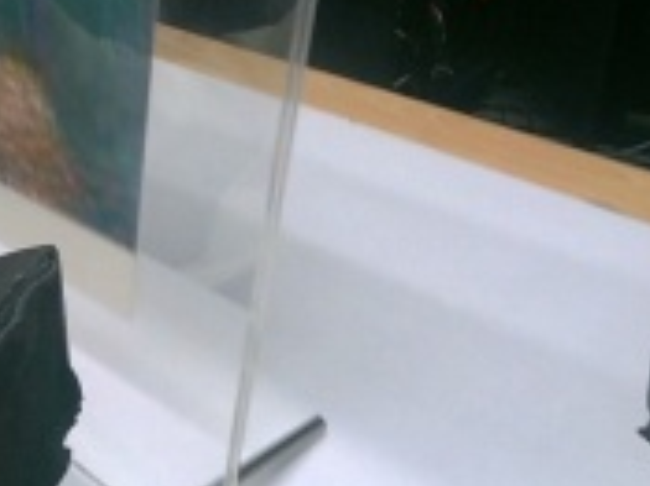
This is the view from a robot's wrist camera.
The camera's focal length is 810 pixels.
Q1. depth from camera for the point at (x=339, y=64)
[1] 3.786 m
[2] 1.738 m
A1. [2]

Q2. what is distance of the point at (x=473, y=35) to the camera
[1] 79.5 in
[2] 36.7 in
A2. [1]

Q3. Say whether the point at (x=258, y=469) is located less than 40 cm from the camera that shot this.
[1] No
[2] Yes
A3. [2]

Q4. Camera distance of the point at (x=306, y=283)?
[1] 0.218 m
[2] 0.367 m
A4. [2]

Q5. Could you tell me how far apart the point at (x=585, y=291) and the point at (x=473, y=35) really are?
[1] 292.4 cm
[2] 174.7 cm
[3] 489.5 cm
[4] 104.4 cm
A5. [2]

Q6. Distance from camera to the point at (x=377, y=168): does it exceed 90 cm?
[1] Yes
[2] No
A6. [2]

